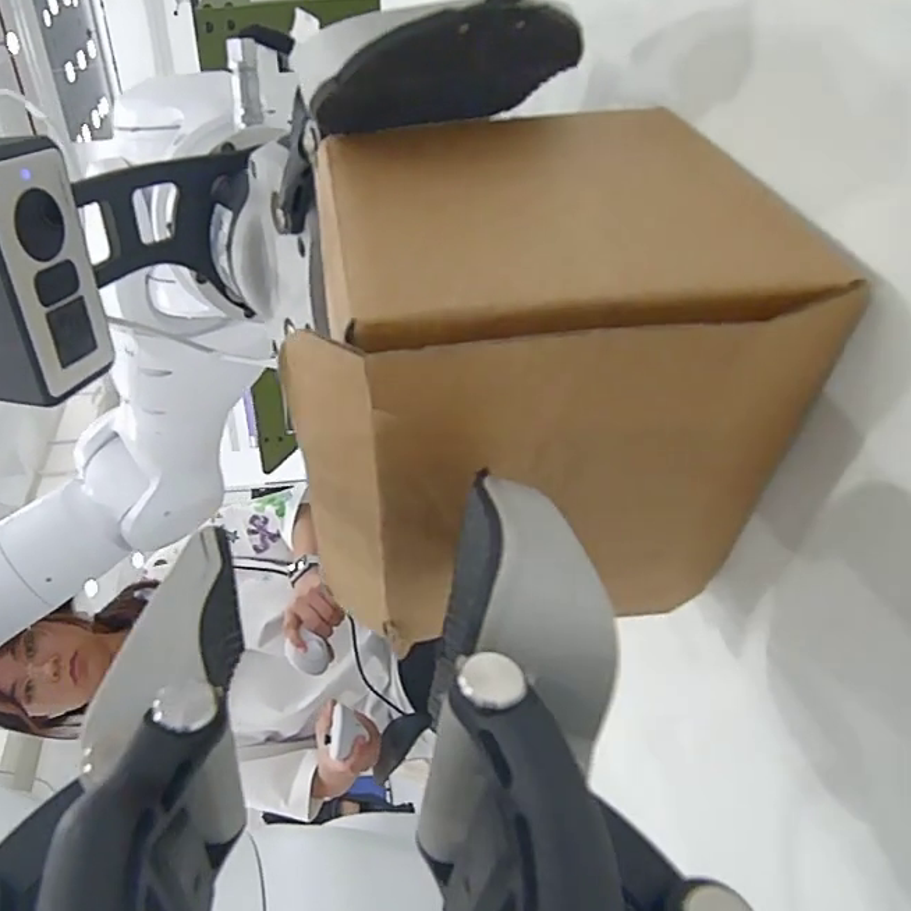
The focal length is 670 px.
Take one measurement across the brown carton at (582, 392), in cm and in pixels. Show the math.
Real size ≈ 10.0 cm
Edges: (549, 119), (605, 581)
Size in pixels = √((605 - 549)² + (581 - 119)²) = 465 px
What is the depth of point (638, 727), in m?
0.214
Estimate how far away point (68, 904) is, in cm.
6.2
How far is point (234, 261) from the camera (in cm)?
22.8
